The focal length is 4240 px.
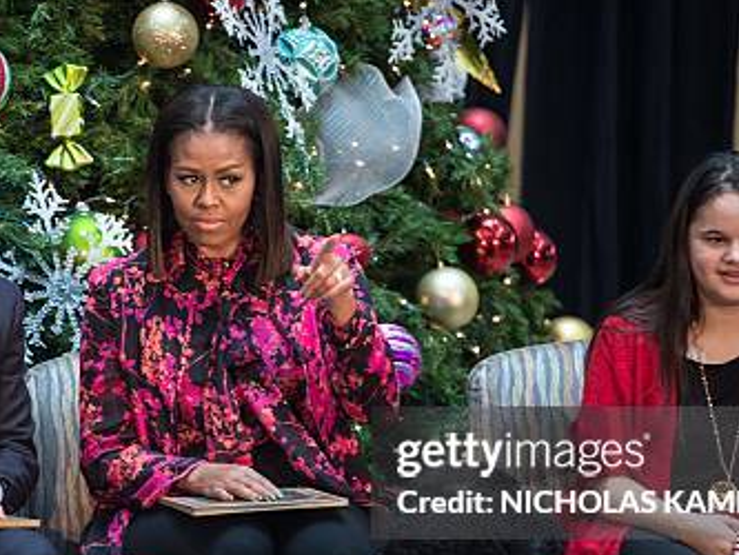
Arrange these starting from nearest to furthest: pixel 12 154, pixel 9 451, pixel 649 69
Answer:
pixel 9 451 < pixel 12 154 < pixel 649 69

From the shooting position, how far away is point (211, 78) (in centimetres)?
1109

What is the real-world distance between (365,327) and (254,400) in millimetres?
282

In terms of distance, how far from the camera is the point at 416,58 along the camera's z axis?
12.0 m

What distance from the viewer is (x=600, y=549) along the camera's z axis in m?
9.01

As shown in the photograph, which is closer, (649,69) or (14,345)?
(14,345)

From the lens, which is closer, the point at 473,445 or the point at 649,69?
the point at 473,445

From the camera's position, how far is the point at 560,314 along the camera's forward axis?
13546 mm

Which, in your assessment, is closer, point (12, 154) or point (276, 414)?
point (276, 414)

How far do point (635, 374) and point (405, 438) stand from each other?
0.54 metres

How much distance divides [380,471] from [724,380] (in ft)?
2.61

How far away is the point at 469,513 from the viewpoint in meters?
7.47

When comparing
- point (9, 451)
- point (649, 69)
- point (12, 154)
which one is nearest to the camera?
point (9, 451)

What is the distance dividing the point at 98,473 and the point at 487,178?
10.8 ft

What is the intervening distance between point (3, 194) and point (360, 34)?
1463 millimetres

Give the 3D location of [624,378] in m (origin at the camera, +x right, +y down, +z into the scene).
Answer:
(0.55, 0.22, 9.16)

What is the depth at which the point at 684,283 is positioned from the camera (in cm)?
921

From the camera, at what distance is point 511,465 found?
9251 mm

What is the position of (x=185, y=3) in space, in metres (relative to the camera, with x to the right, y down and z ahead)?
(-0.49, -0.73, 11.24)

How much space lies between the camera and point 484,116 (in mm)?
12325

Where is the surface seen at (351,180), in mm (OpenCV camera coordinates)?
(-48, -260, 11444)

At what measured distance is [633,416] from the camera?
9.13 meters

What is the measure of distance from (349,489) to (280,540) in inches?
10.8
